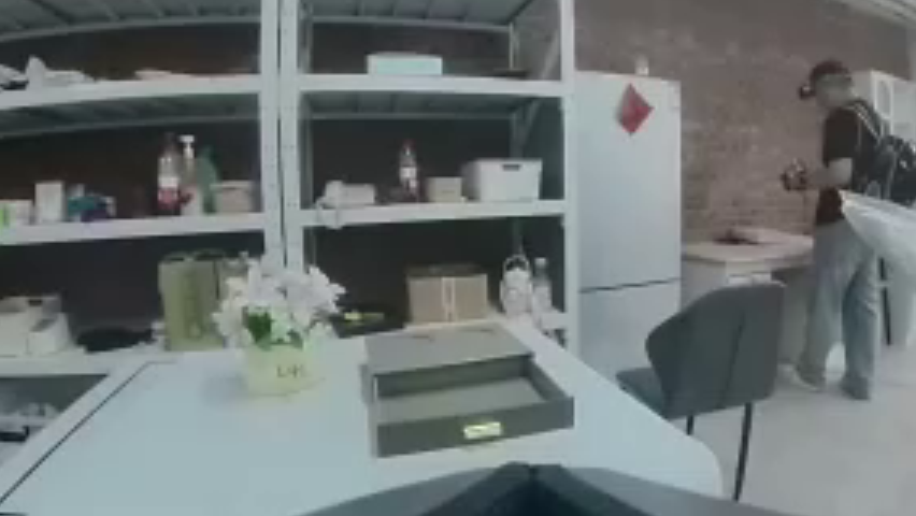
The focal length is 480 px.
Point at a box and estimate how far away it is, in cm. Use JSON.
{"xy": [466, 388], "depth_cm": 68.8}
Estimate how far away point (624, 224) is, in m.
1.909
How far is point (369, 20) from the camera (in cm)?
199.8
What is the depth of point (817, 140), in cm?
313.4
